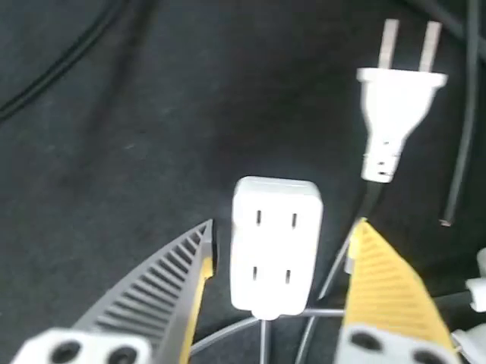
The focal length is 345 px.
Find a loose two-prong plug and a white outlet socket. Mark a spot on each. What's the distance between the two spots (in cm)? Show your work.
Loose two-prong plug: at (397, 94), depth ≈ 11.2 cm
White outlet socket: at (274, 250), depth ≈ 12.1 cm
Offset in the image plane ≈ 6.5 cm
Depth offset = 12.1 − 11.2 = 0.9 cm
Straight-line distance = √(offset in the image plane² + depth offset²) = √(6.5² + 0.9²) = 6.6 cm
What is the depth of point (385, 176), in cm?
12.4
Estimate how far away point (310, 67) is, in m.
0.12
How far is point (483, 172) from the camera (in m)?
0.13
